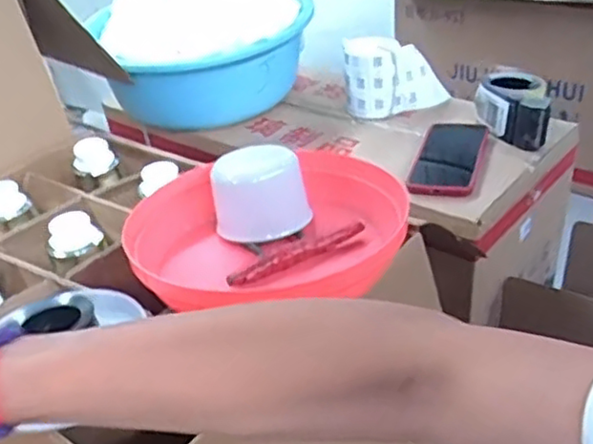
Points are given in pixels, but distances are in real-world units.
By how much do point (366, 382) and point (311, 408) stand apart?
28 millimetres

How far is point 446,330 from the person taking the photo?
30.0 cm

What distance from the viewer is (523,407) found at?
26.3 centimetres

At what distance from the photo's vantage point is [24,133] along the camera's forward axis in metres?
0.787

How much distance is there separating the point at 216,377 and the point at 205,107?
0.798m

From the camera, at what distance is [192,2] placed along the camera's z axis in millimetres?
1155

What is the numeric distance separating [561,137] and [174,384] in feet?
2.468

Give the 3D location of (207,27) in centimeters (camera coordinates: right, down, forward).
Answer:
(-15.0, -32.8, 115.5)

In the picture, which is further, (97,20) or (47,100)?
(97,20)

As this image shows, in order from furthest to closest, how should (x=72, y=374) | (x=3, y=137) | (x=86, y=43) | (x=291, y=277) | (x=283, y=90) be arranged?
1. (x=283, y=90)
2. (x=86, y=43)
3. (x=3, y=137)
4. (x=291, y=277)
5. (x=72, y=374)

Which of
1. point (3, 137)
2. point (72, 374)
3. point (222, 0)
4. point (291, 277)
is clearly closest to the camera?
point (72, 374)

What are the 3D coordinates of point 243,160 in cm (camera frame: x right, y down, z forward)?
(-4.6, -5.3, 59.0)

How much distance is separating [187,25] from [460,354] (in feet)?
3.208

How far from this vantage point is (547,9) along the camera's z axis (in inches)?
61.87

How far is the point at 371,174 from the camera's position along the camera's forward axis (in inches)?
23.94

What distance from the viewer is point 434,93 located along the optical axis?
40.99 inches

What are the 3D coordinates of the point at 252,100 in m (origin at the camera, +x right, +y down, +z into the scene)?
(-0.068, -0.187, 1.051)

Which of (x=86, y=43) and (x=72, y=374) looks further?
(x=86, y=43)

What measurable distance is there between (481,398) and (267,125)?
81.3 centimetres

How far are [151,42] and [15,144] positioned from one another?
41.2 centimetres

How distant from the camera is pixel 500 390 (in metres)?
0.269

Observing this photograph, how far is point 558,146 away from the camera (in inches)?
35.44
